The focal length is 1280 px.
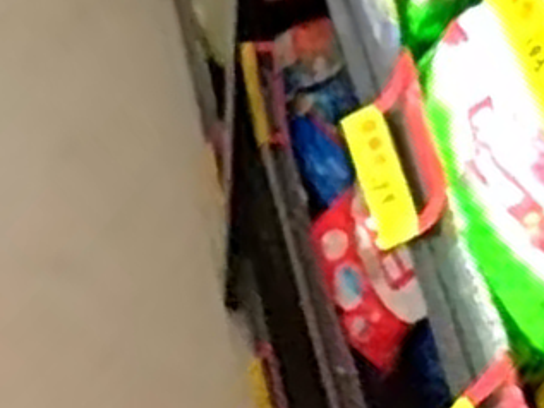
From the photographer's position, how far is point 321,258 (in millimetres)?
1190

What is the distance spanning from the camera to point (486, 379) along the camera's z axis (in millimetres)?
708

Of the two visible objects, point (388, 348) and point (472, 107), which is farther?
point (388, 348)

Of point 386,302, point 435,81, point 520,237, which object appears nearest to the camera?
point 520,237

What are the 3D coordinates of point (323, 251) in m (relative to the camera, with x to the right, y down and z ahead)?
(0.048, 0.044, 1.189)

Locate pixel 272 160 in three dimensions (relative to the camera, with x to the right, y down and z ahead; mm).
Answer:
(0, -43, 1276)

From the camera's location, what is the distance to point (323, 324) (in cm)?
121.2

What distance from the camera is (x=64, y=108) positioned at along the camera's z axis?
245.5cm

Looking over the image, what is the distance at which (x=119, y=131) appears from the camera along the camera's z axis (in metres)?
2.46

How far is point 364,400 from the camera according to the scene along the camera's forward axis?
1.12 meters

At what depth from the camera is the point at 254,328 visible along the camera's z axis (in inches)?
63.21

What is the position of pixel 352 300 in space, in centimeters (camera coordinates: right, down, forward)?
(7.4, 8.9, 117.2)

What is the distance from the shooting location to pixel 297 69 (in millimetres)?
1277

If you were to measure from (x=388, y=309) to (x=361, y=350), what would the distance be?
4.8 cm

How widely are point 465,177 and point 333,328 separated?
1.592 ft

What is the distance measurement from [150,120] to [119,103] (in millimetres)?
69

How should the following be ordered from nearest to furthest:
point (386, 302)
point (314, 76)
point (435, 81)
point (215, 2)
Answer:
point (435, 81), point (386, 302), point (314, 76), point (215, 2)

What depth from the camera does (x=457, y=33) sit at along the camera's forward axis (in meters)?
0.76

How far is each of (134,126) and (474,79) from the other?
175.3cm

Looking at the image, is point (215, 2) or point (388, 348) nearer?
point (388, 348)

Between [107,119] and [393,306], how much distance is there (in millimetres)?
1444

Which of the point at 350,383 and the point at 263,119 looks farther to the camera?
the point at 263,119

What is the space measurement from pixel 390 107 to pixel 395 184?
5.1 cm
